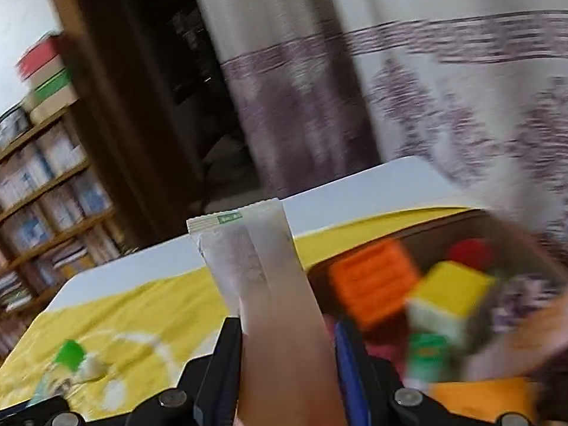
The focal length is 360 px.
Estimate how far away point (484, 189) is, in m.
0.388
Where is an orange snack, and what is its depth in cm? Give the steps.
Location: (373, 281)
Opposite edges: (341, 302), (412, 262)
Size in pixels = sqrt((412 - 341)**2 + (302 - 262)**2) = 81 px
Actual size ~ 6.2 cm
Distance = focal length * actual size / size in pixels = 360 * 6.2 / 81 = 27.6 cm
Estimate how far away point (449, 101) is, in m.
0.374
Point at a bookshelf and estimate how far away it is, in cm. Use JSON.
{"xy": [37, 218], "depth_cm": 151.3}
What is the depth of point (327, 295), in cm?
31.5
